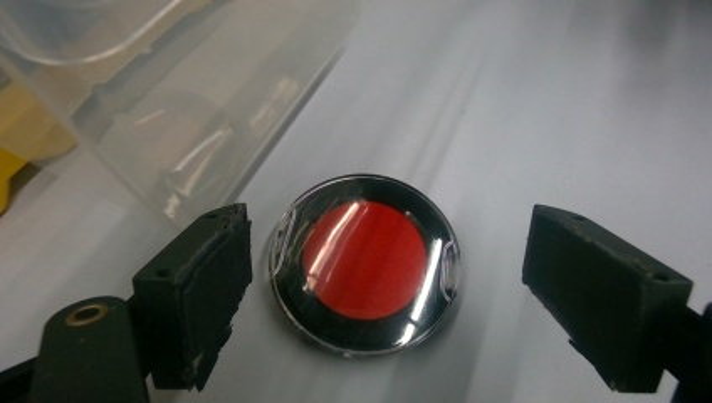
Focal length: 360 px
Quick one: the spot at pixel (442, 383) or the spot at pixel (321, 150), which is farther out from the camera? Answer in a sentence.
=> Given the spot at pixel (321, 150) and the spot at pixel (442, 383), the farther one from the lens is the spot at pixel (321, 150).
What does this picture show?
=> A round, shiny case with a red center lies on a pale surface between two dark gripper jaws.
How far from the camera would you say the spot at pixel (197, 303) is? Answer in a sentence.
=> From where the picture was taken, the spot at pixel (197, 303) is about 2.6 in away.
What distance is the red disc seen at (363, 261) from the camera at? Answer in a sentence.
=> The scene depth at the red disc seen at (363, 261) is 4.8 in.
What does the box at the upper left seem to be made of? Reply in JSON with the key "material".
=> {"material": "clear plastic"}
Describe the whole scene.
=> Two dark gripper jaws are open on either side of a round black case with a red circle in its middle and a glossy clear cover. It lies on a smooth, pale grey surface. A translucent container is at the upper left, with something yellow at the left edge.
